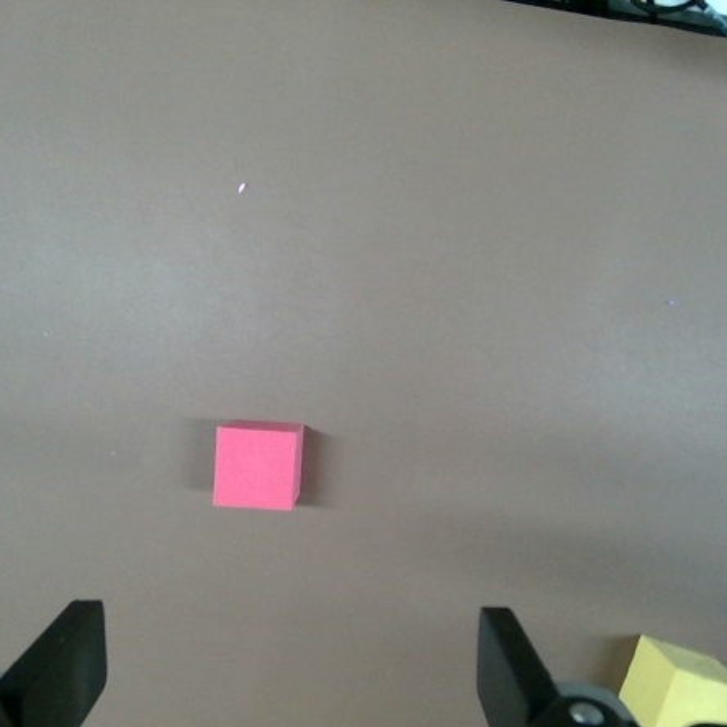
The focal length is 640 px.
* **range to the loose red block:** 47.5 centimeters
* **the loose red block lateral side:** left
